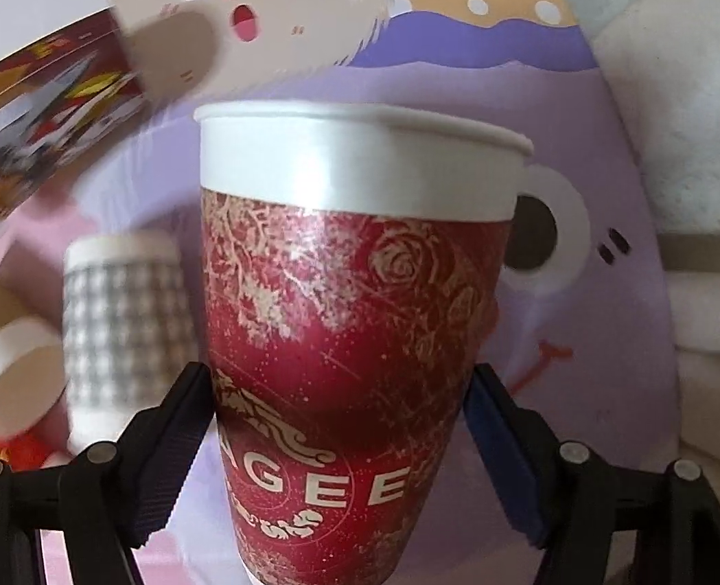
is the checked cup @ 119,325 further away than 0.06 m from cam Yep
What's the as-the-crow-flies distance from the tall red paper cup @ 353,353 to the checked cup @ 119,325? 0.108 m
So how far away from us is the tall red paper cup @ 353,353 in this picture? 0.080 m
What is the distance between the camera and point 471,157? 0.074 m
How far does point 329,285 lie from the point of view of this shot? 0.076 m
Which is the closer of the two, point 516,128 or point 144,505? Point 144,505
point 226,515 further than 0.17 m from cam Yep
